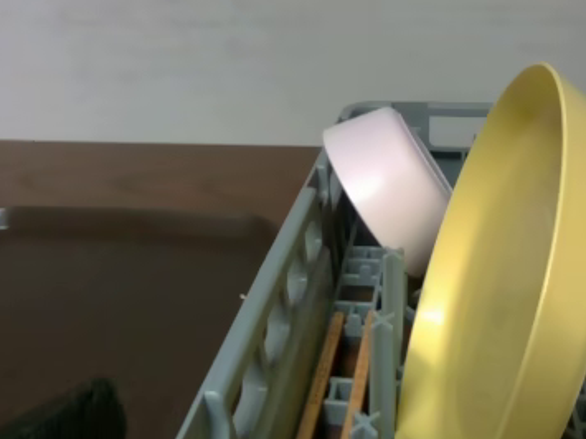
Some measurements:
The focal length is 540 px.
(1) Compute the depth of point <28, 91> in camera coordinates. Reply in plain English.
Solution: The depth of point <28, 91> is 26.7 inches.
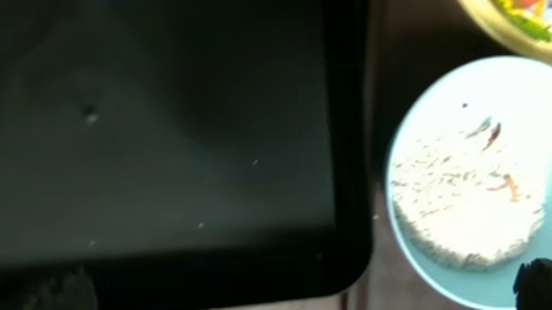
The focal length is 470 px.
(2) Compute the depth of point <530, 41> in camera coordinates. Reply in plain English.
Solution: The depth of point <530, 41> is 10.2 inches.
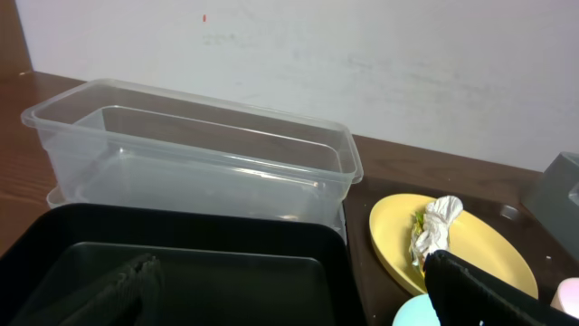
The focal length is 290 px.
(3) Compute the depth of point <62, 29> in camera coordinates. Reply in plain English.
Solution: The depth of point <62, 29> is 21.4 inches.
